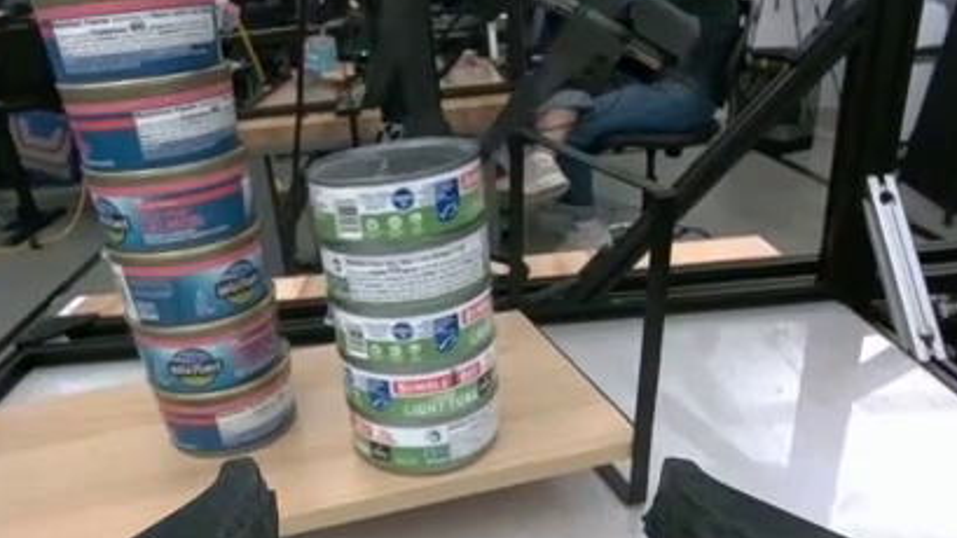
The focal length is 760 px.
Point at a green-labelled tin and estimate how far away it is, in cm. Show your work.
Position in the image: (396, 190)
Edges: (313, 207), (486, 181)
Size in the image = sqrt((486 - 313)**2 + (207 - 181)**2) = 175 px
True size ~ 8.0 cm
Distance = focal length * true size / size in the image = 760 * 8.0 / 175 = 34.7 cm
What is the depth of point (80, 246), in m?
3.662
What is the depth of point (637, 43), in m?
0.342
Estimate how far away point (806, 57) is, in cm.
55.5
